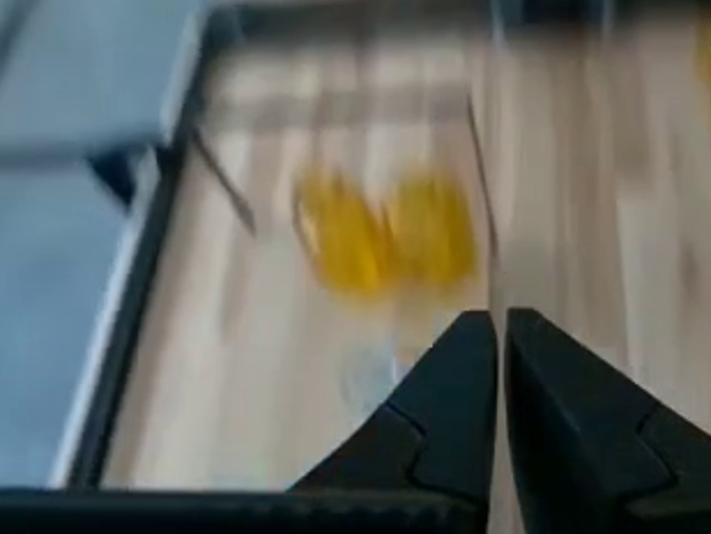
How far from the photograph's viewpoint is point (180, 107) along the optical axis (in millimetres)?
771

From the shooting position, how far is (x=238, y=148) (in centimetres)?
74.9

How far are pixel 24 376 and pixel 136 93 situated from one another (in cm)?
83.4

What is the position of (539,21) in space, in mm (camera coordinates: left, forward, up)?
(-182, 708, 242)

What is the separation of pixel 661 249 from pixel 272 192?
0.353 meters

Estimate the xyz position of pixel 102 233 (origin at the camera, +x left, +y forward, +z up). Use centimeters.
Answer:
(61.7, 191.1, 8.6)

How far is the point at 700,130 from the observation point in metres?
0.614

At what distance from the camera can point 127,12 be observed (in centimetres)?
235.1

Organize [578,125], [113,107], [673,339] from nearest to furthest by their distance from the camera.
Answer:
[673,339], [578,125], [113,107]

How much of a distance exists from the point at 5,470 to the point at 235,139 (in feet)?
3.954

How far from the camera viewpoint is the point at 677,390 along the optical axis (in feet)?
1.705

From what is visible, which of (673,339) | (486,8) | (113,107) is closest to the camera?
(673,339)

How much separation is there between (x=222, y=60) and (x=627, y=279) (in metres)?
0.492

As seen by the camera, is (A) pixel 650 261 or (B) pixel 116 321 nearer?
(A) pixel 650 261

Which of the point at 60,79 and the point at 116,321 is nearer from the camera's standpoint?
the point at 116,321

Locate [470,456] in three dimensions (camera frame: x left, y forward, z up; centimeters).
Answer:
(-1.0, 6.5, -1.6)

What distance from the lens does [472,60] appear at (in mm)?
723

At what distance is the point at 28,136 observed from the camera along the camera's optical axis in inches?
85.38

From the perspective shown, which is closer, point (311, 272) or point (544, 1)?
point (311, 272)

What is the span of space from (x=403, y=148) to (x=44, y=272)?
1446mm

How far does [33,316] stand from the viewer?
1.838 meters

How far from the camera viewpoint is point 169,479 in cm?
59.5

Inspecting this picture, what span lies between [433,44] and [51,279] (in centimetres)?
140.8
